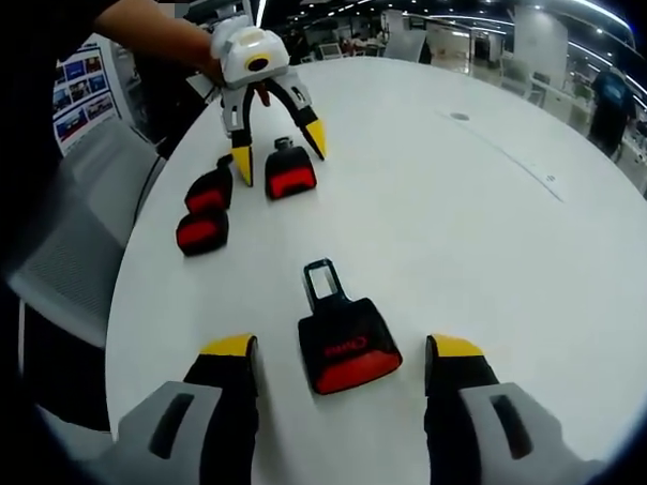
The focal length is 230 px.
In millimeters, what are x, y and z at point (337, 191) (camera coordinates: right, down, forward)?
(15, -54, 232)

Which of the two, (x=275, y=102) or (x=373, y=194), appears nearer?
(x=373, y=194)

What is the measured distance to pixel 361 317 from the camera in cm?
11.4

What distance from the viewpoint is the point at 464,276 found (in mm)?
146

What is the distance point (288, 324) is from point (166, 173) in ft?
1.405

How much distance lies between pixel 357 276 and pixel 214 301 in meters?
0.116

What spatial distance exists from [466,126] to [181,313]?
1.625ft

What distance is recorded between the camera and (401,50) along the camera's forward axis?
48.21 inches

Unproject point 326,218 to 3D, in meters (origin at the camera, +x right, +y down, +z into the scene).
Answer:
(0.002, -0.022, 0.207)

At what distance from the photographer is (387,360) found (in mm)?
100

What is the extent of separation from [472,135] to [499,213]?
0.203m

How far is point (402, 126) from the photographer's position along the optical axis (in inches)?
12.72

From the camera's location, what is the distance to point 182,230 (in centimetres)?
18.6

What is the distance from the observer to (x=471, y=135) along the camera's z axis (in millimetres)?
291

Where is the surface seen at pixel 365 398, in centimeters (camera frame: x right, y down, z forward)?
(2.4, 9.1, 10.7)

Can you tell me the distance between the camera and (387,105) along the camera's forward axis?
1.342 ft

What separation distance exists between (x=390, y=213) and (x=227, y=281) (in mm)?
155

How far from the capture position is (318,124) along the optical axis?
25.2 centimetres

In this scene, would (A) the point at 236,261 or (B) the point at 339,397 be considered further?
(A) the point at 236,261

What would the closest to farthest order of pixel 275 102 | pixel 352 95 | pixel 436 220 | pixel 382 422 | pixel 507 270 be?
pixel 382 422 → pixel 507 270 → pixel 436 220 → pixel 352 95 → pixel 275 102

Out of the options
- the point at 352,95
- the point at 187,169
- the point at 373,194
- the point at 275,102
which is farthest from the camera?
the point at 275,102

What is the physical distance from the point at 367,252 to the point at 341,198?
0.071m

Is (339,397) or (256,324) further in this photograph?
(256,324)
